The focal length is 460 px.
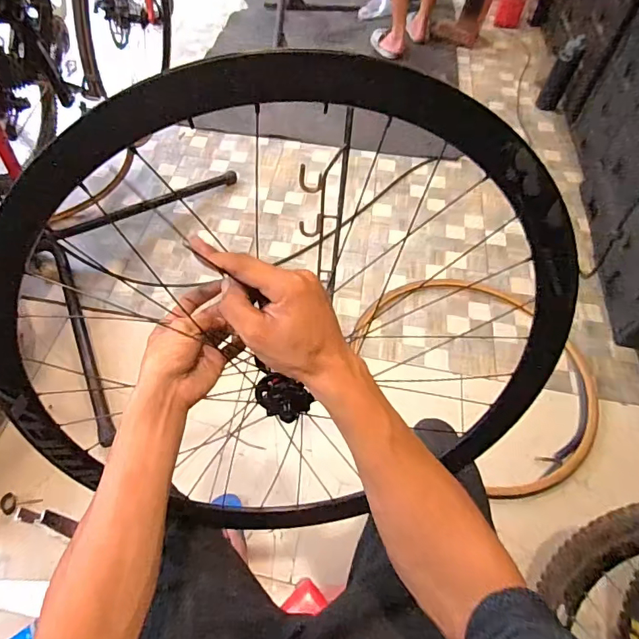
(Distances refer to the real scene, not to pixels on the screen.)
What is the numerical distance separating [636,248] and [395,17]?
60.53 inches

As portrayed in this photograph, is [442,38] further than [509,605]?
Yes

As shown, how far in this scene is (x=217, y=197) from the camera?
1693 millimetres

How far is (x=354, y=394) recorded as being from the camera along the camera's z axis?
1.243 ft

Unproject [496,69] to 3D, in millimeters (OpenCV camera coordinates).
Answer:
(851, -1242, 2326)

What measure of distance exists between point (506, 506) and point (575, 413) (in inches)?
12.86

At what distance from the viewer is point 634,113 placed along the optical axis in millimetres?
1580

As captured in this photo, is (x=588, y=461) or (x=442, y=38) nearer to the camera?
(x=588, y=461)

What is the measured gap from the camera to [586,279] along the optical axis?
156.8cm

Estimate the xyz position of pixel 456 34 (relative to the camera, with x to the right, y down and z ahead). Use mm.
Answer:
(675, -1465, 2375)

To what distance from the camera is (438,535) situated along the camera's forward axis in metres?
0.384

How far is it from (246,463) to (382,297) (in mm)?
648

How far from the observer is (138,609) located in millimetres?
379

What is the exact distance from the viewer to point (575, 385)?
1374 millimetres

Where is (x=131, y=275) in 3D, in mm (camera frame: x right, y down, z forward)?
(-630, -149, 1451)

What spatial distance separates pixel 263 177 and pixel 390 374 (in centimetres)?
90.1

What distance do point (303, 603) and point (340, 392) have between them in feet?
1.442

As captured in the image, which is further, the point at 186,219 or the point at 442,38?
the point at 442,38

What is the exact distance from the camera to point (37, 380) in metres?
1.146

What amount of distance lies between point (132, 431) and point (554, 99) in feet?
7.686

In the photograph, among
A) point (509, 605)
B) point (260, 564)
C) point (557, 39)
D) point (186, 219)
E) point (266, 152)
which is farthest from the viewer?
point (557, 39)

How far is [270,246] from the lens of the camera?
5.082 ft

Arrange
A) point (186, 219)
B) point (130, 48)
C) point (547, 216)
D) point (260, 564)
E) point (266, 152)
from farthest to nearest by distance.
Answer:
point (266, 152) → point (186, 219) → point (130, 48) → point (260, 564) → point (547, 216)
